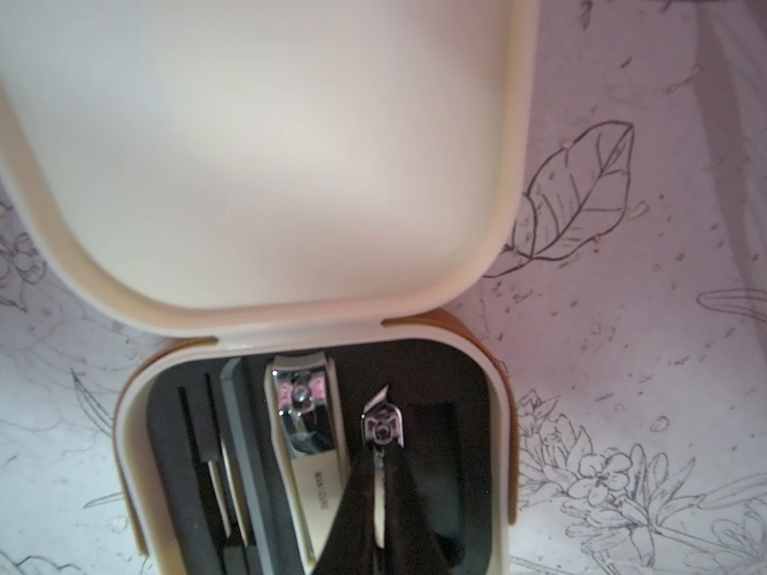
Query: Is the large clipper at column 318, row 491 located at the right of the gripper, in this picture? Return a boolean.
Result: false
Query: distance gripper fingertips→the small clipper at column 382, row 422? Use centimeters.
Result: Roughly 1.3 cm.
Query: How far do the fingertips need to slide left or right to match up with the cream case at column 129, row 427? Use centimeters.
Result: Estimate: 6.7 cm to the left.
